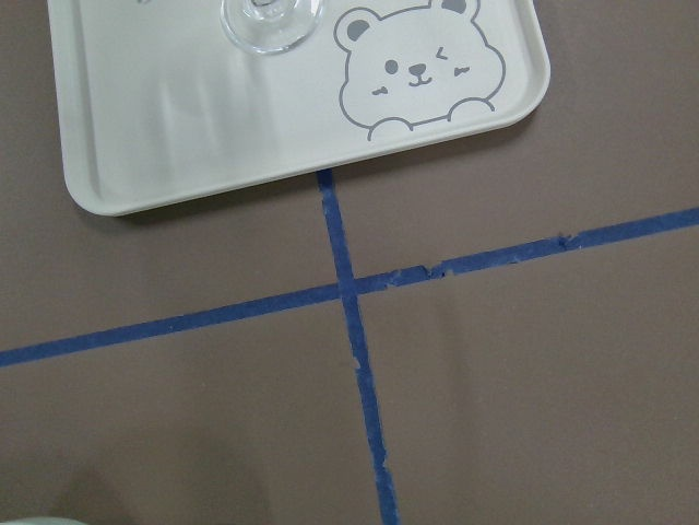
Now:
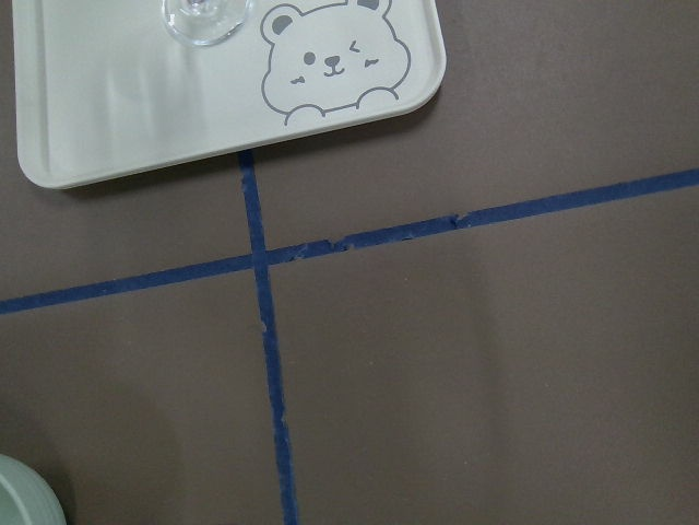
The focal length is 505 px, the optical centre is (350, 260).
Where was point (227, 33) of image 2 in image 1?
[296, 39]
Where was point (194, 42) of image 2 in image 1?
[260, 49]
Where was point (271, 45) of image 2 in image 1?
[347, 52]
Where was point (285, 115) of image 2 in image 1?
[368, 129]
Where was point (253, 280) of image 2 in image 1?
[342, 312]
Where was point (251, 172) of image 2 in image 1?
[332, 192]
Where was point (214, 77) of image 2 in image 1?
[284, 88]
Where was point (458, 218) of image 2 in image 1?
[567, 239]
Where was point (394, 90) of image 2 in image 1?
[489, 100]
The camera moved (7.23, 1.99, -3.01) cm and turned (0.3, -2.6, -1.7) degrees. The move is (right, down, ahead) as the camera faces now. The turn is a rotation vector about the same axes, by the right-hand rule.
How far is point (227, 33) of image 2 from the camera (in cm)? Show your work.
In image 1: (296, 39)
Lens distortion: small
Corrected for the turn = (296, 39) rotated by (-0.3, 2.6, 1.7) degrees = (326, 42)
Disparity in x = 326 - 227 = 99 px
Pixels from centre = 326 - 350 = -24 px
Depth = (focal length * move right - pixels from centre * move ahead) / disparity = (505 * 7.23 - (-24) * (-3.01)) / 99 = (3651.15 - 72.24) / 99 = 3578.91 / 99 = 36.2 cm
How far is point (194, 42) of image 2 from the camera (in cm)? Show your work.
In image 1: (260, 49)
Lens distortion: small
Corrected for the turn = (260, 49) rotated by (-0.3, 2.6, 1.7) degrees = (290, 51)
Disparity in x = 290 - 194 = 96 px
Pixels from centre = 290 - 350 = -60 px
Depth = (focal length * move right - pixels from centre * move ahead) / disparity = (505 * 7.23 - (-60) * (-3.01)) / 96 = (3651.15 - 180.6) / 96 = 3470.55 / 96 = 36.2 cm
